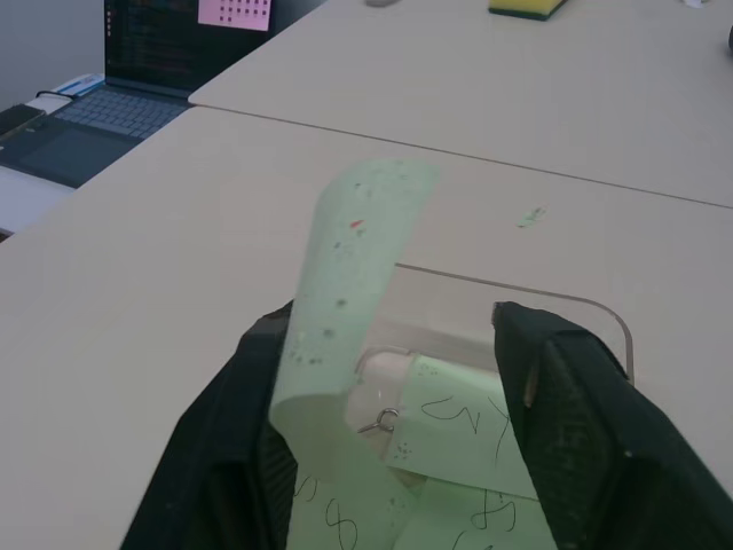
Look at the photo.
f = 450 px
1. Point 267,422 or point 375,133: which one is farther away from the camera? Use a full sentence.
Of point 267,422 and point 375,133, the more distant from the viewpoint is point 375,133.
2. Point 510,180 — depth? Use a full sentence.
The distance from the camera to point 510,180 is 0.294 meters.
3. Point 243,358 closer than point 42,219?
yes
4. What depth would a depth sensor at the camera report for point 531,348? Use a full sentence.
Relative to the camera, point 531,348 sits at a depth of 0.074 meters.
5. What's the distance from my viewpoint to point 583,361? Use a full sentence.
The distance between the lens and point 583,361 is 0.067 meters.
6. what's the real distance point 243,358 to point 510,180
Use a full sentence.
The Euclidean distance from point 243,358 to point 510,180 measures 0.263 meters.
7. What's the length of the vector from point 267,422 to point 531,348? Use a full sentence.
Point 267,422 and point 531,348 are 0.044 meters apart.
